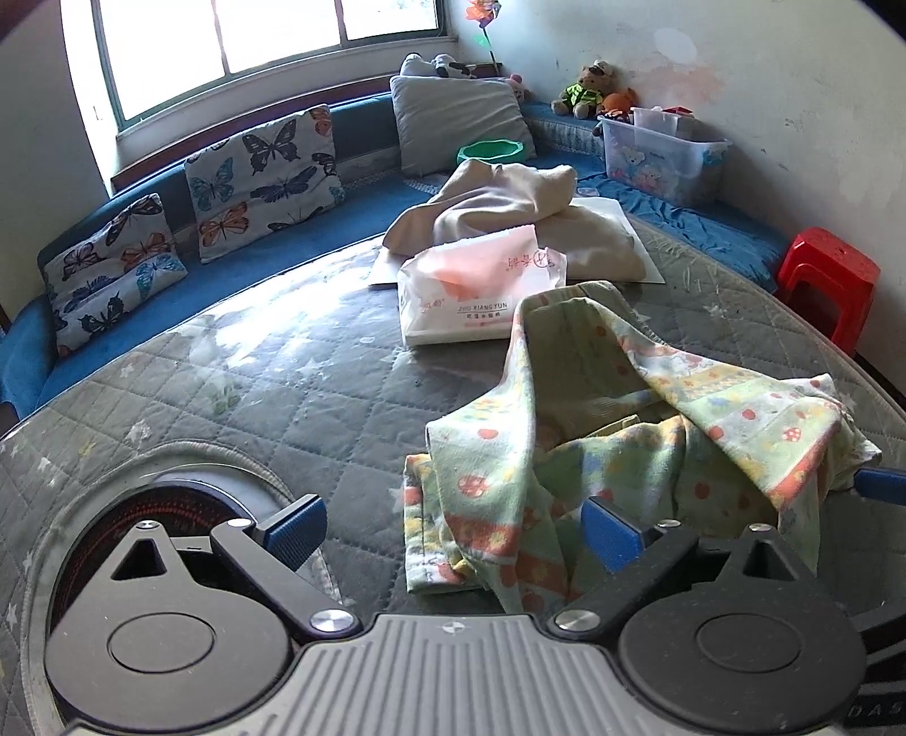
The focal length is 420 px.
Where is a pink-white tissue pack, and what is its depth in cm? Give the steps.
Location: (482, 289)
Opposite edges: (398, 309), (565, 270)
Size in the image = √((565 − 398)² + (309 − 270)²) = 171 px
Actual size ≈ 13.1 cm
Distance = focal length × actual size / size in the image = 420 × 13.1 / 171 = 32.2 cm
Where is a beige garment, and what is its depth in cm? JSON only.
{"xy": [510, 210], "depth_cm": 39.1}
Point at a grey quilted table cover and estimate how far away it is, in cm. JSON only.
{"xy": [255, 385], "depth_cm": 32.0}
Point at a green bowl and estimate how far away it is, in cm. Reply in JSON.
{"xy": [490, 150], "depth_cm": 146.6}
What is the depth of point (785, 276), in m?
0.891
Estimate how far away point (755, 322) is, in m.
0.318
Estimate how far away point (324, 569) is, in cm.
21.3
